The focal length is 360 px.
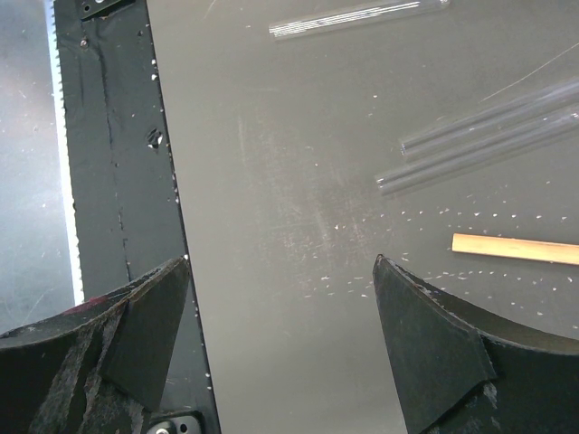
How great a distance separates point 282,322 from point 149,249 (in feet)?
0.460

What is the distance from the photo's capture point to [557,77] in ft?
0.827

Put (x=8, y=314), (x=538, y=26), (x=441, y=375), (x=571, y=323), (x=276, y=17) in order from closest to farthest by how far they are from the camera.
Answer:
(x=441, y=375), (x=571, y=323), (x=538, y=26), (x=276, y=17), (x=8, y=314)

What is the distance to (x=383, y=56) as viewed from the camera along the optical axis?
0.953 feet

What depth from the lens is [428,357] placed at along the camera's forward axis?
0.094 metres

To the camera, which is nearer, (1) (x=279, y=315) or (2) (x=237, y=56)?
(1) (x=279, y=315)

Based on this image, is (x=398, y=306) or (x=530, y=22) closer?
(x=398, y=306)

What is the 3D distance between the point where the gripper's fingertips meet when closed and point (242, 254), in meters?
0.157

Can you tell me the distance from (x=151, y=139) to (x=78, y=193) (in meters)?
0.095

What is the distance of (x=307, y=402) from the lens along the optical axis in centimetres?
27.0

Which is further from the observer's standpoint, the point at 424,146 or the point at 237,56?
the point at 237,56

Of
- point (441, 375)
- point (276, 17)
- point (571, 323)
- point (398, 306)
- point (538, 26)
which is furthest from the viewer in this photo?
point (276, 17)

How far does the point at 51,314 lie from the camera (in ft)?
1.126

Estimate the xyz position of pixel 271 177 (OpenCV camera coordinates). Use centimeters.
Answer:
(-1.5, -3.6, 30.4)

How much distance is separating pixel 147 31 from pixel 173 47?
0.039 m

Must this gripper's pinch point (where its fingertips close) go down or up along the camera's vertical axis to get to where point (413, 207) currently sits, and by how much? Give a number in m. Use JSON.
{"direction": "up", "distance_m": 0.030}

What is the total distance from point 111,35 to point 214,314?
0.312 metres

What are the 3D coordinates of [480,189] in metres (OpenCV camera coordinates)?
(0.139, -0.022, 0.256)

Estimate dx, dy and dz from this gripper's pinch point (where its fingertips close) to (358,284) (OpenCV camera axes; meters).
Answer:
(0.057, 0.029, 0.123)

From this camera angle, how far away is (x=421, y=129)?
0.899 feet

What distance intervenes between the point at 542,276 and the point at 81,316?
270 millimetres

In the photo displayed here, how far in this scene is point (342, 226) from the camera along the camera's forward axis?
281mm

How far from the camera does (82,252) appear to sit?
1.123 ft

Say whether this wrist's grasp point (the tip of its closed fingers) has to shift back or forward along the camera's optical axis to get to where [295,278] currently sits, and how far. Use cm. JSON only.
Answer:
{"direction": "forward", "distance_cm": 13.7}

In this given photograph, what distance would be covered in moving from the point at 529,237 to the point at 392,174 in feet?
0.342

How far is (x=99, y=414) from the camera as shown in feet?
0.260

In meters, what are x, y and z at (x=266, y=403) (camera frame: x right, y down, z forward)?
(-0.018, 0.146, 0.279)
